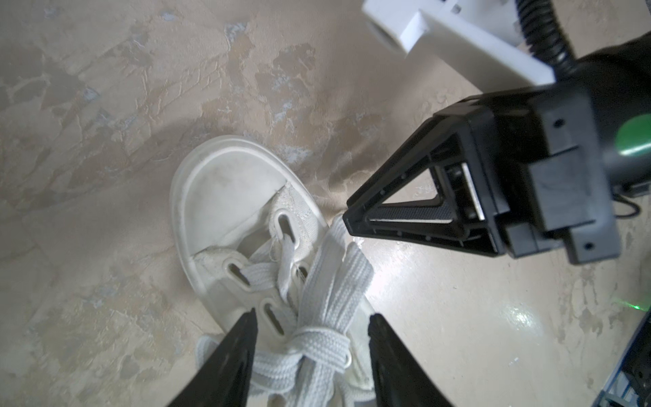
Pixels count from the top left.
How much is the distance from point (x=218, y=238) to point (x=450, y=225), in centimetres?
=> 13.2 centimetres
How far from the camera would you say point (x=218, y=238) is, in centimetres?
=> 13.4 centimetres
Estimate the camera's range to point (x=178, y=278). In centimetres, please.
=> 17.0 centimetres
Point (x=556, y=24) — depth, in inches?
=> 3.5 inches
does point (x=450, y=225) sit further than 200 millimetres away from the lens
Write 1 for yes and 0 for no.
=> 0
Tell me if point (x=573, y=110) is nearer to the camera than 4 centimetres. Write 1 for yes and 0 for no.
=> 0
